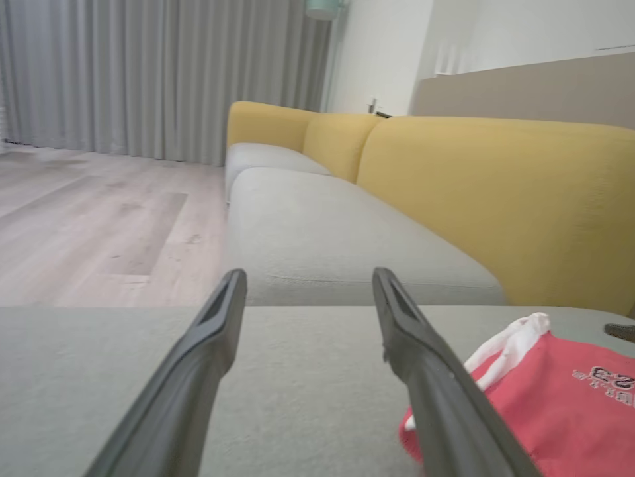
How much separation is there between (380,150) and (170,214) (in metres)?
1.141

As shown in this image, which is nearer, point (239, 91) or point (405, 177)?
point (405, 177)

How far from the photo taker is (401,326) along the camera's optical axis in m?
0.080

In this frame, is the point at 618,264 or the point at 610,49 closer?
the point at 618,264

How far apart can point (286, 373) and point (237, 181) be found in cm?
114.0

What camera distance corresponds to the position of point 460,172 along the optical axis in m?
0.937

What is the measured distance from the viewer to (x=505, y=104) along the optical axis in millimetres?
1206

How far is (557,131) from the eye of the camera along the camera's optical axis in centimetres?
71.9

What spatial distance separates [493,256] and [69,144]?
145.64 inches

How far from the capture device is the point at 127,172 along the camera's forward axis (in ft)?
8.236

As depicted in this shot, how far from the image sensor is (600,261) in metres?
0.647

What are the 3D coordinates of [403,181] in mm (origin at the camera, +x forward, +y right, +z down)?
(1226, 319, -213)

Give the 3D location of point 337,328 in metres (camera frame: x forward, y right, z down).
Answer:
(0.343, 0.021, 0.097)

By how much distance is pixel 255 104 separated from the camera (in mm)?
2694

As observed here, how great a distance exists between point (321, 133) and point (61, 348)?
7.223ft

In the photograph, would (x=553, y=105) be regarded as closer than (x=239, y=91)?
Yes

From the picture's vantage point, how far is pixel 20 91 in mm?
2765

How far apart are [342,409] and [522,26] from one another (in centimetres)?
183.7

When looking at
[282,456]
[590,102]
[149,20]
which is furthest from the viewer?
[149,20]

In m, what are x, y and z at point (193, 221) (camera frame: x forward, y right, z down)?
(1.677, -0.649, -0.088)

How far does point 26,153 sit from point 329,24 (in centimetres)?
302.5

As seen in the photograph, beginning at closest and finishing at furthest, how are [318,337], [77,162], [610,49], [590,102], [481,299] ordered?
[318,337]
[481,299]
[590,102]
[610,49]
[77,162]

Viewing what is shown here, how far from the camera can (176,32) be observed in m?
2.981
